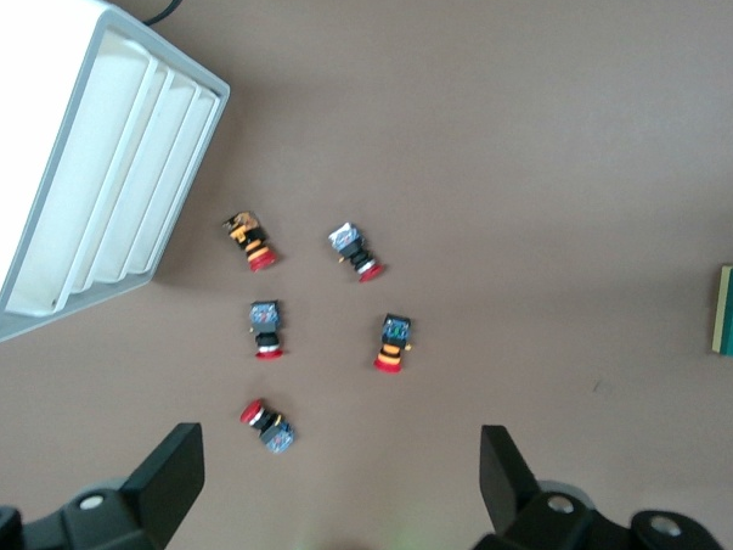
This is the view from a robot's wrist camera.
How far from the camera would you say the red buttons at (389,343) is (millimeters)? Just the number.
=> 634
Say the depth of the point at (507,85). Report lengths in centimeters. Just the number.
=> 60.3
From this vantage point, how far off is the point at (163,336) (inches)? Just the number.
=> 26.4
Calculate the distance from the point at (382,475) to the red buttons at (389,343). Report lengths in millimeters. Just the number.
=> 215
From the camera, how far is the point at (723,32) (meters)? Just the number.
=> 0.587
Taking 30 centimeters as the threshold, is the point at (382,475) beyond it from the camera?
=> yes
